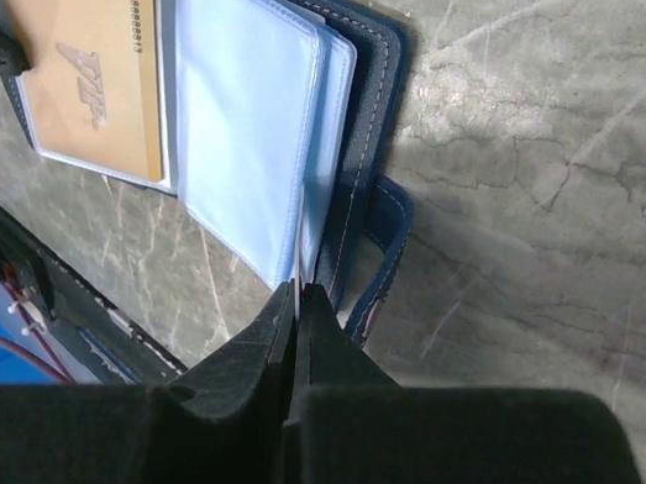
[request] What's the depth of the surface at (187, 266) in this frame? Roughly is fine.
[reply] 26 cm
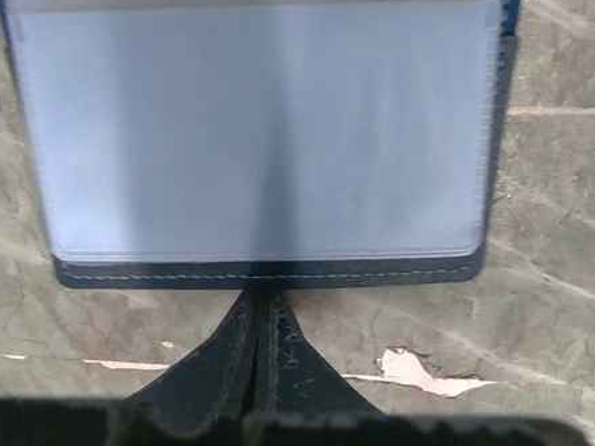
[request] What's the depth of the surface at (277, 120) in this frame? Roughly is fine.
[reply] 12 cm
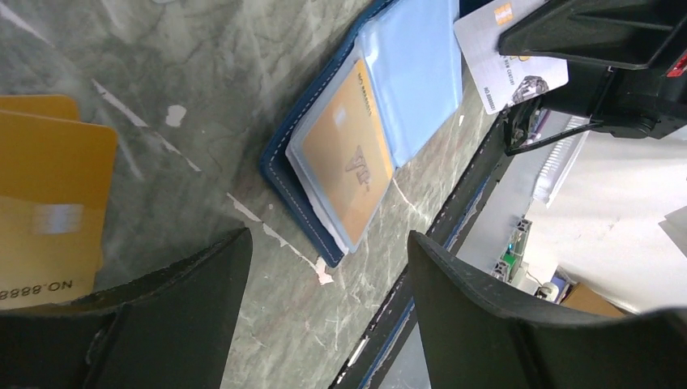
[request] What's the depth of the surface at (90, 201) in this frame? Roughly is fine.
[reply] 10 cm
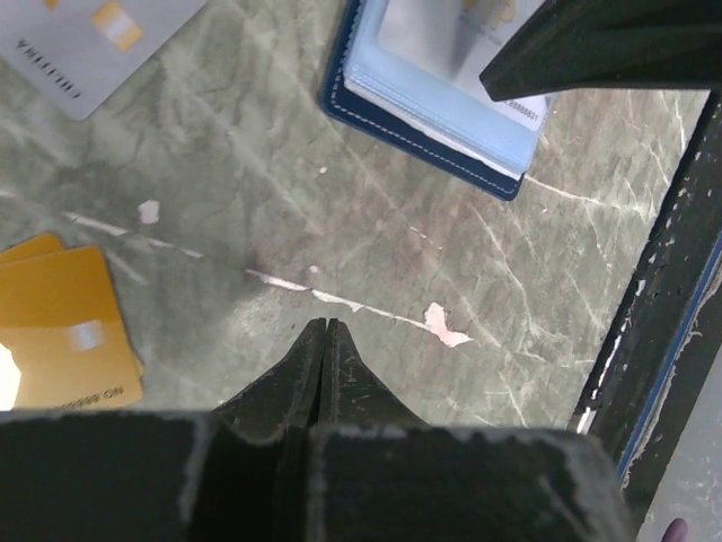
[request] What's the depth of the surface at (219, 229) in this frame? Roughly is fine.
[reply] 16 cm
